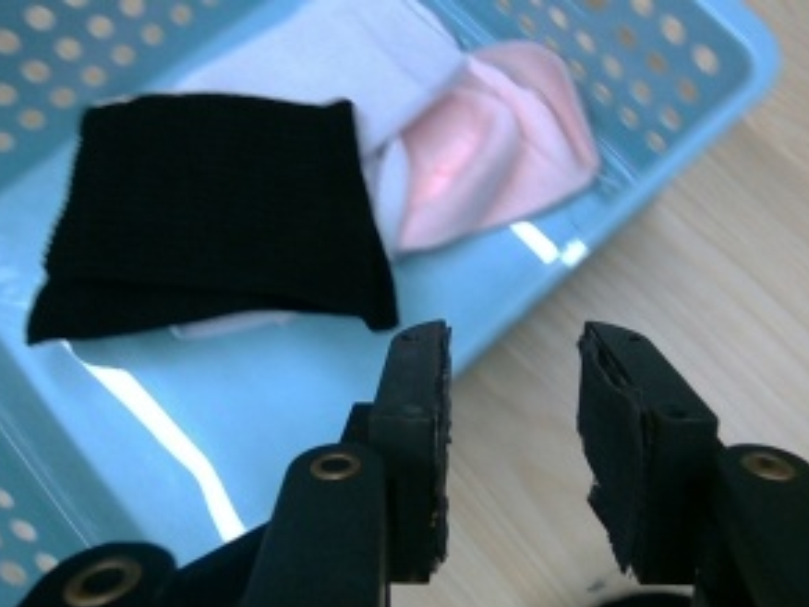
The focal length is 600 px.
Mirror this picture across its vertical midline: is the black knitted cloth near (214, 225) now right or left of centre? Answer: Right
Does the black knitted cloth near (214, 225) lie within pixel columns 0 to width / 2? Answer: Yes
